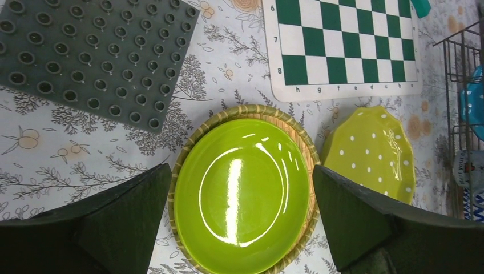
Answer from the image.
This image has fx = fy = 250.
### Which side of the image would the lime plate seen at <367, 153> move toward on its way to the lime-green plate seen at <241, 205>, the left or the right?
left

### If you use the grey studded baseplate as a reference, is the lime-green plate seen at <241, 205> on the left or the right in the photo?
right

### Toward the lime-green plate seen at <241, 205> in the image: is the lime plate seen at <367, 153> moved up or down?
down

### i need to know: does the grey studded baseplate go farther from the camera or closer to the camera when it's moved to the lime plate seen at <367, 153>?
farther

